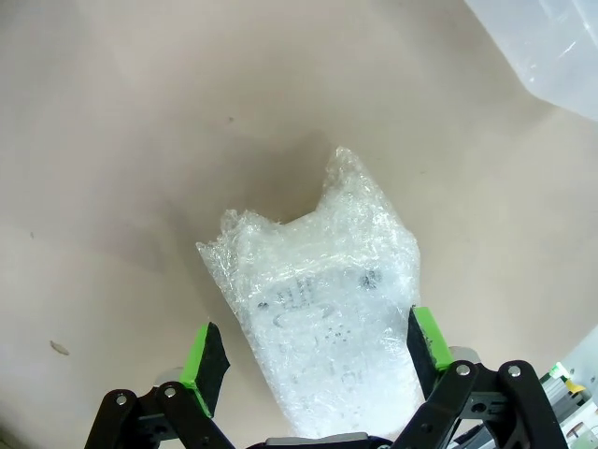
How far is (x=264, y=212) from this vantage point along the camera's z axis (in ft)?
0.574

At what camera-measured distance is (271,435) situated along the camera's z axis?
255mm

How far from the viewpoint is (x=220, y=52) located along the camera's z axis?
0.466 ft

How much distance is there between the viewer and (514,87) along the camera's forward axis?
154 millimetres

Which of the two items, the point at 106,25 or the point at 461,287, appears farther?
the point at 461,287

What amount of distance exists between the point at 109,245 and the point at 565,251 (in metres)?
0.318

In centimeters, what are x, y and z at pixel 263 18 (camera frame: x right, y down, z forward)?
(-1.6, -9.8, 13.7)

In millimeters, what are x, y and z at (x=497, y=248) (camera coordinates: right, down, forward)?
(131, 13, 195)

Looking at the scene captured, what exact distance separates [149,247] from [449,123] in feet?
0.585

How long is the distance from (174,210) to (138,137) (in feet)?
0.139

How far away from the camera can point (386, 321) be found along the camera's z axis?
139 millimetres

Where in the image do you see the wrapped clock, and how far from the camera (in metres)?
[322,310], 0.134 metres

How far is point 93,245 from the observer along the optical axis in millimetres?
175

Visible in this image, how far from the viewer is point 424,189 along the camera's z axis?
176 mm

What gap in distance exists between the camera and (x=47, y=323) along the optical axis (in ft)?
0.642

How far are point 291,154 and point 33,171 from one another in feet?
0.504

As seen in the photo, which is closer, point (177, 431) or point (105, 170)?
point (177, 431)
